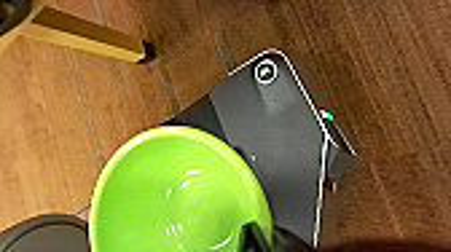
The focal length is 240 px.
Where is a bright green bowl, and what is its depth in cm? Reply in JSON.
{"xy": [178, 197], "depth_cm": 18.1}
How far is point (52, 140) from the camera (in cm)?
161.2
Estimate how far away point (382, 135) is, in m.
0.716
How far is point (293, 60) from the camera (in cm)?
58.9
